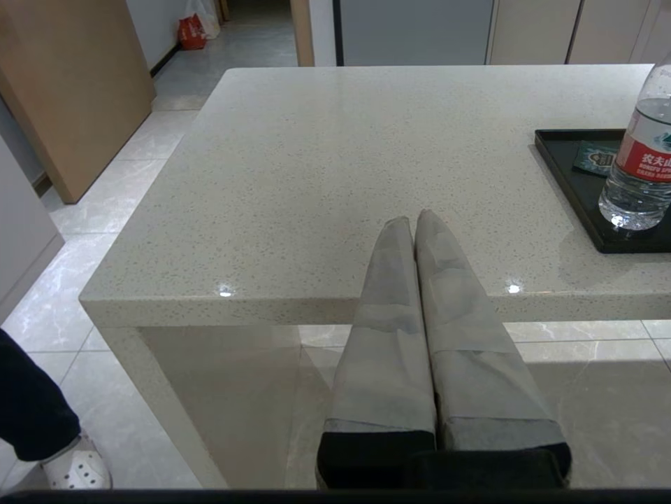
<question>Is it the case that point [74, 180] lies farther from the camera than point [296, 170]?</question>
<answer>yes</answer>
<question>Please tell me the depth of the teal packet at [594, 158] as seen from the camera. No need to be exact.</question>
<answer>58 cm</answer>
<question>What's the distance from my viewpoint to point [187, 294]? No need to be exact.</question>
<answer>44 cm</answer>
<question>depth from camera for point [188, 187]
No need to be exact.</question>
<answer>59 cm</answer>
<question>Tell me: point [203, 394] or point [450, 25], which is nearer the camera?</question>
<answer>point [203, 394]</answer>
